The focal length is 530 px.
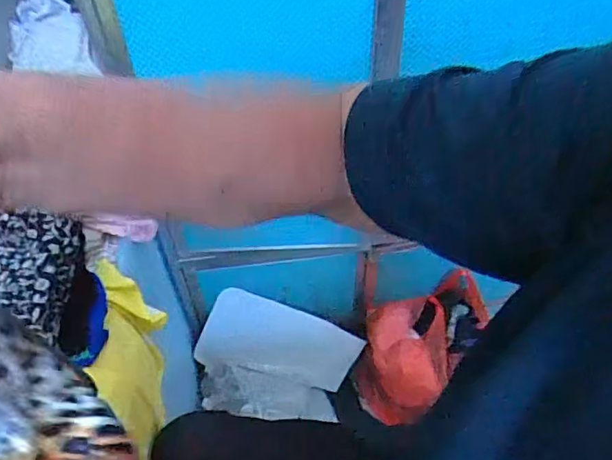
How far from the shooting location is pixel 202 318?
1118 millimetres

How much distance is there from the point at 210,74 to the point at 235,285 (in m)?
0.441

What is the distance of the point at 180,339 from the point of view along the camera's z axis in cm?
110.8

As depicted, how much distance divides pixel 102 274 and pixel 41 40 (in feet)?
1.504

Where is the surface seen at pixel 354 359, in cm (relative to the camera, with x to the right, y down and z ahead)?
(10.9, 29.6, 119.4)

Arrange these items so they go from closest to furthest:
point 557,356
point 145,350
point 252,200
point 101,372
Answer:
point 557,356 < point 252,200 < point 101,372 < point 145,350

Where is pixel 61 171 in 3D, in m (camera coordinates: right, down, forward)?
(-0.113, -0.027, 0.240)

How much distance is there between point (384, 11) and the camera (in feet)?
2.486

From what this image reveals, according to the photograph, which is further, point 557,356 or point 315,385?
point 315,385

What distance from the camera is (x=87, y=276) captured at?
2.257 feet

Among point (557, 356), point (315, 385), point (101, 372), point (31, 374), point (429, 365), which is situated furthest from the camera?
point (315, 385)

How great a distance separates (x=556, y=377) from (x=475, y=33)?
59.6 centimetres

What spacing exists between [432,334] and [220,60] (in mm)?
678

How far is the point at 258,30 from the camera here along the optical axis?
2.615 feet

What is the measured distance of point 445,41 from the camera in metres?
0.734

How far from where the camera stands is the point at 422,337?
3.636 ft

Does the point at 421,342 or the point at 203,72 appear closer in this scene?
the point at 203,72

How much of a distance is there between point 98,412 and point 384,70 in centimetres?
74.3

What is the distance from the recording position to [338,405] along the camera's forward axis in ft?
3.994

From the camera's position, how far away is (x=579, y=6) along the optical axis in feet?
2.489

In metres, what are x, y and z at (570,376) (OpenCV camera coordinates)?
(0.115, 0.064, 0.234)

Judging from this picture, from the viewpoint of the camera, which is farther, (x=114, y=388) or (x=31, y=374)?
(x=114, y=388)

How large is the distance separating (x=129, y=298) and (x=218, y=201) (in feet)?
1.571
